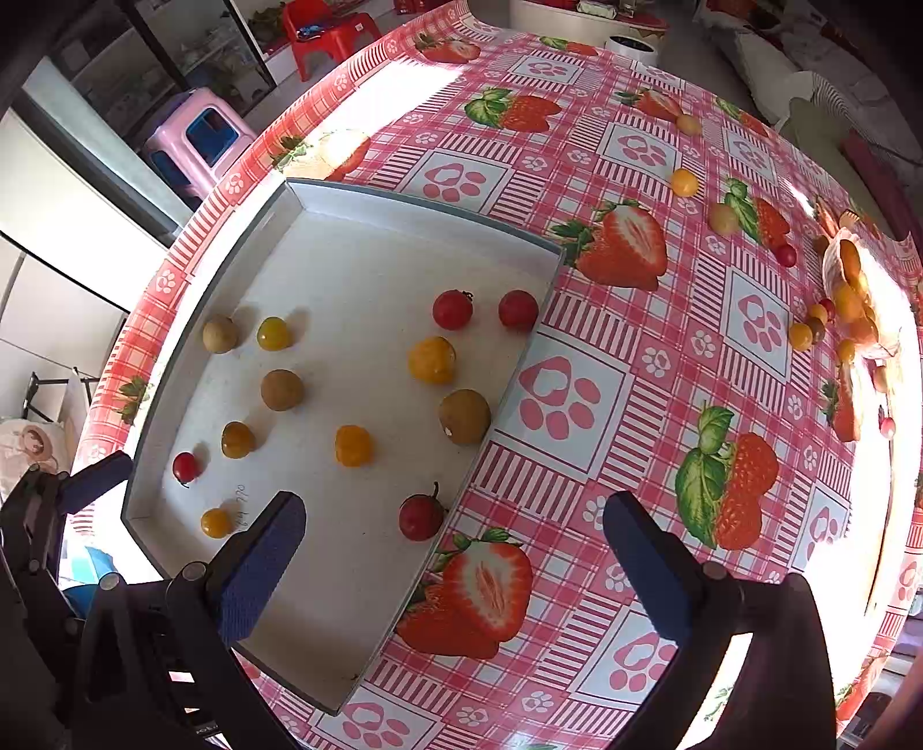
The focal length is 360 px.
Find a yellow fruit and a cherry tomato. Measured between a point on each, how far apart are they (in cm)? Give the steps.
Yellow fruit: at (431, 360), depth: about 17.8 cm
Cherry tomato: at (453, 308), depth: about 18.8 cm
Difference in the image plane: about 3.2 cm
Depth difference = 18.8 - 17.8 = 1.0 cm
Distance = sqrt(difference in the image plane^2 + depth difference^2) = sqrt(3.2^2 + 1.0^2) = 3.4 cm
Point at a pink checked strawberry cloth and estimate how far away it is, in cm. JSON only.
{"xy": [649, 357], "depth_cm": 18.9}
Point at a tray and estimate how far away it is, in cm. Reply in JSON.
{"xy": [353, 264], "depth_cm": 22.0}
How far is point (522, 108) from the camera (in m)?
0.251
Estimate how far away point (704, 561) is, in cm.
15.6
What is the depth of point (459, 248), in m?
0.212
